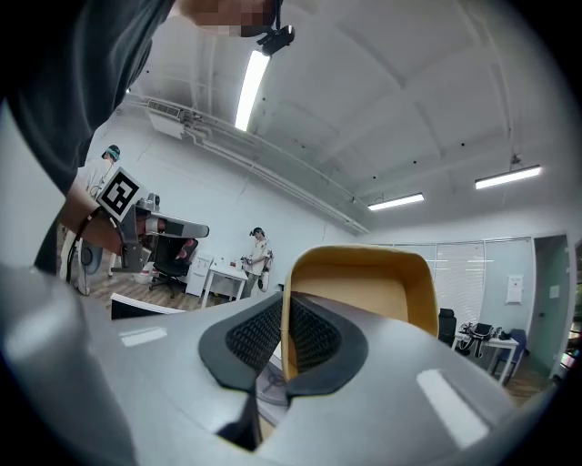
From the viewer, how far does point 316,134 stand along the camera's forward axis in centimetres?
260.4

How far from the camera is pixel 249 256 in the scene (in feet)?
8.893

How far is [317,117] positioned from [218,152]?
6.857 ft

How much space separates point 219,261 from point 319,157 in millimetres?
3400

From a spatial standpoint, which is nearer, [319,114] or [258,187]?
[319,114]

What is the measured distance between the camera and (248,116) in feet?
5.171

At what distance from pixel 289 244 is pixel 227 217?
5.240 feet

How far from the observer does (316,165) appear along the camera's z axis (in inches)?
135.62

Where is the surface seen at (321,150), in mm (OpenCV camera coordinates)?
(742, -1937, 3023)

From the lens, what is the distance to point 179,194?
244.6 centimetres

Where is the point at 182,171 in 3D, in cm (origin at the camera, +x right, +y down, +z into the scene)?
(-245.7, -132.5, 248.1)

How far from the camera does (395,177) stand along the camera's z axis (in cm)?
274.7

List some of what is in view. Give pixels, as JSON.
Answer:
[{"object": "container", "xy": [366, 289]}]

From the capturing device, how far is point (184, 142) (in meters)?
2.472

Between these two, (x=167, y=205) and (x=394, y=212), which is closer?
(x=167, y=205)

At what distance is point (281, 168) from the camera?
10.914 ft

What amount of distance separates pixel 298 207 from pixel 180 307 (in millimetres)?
3331
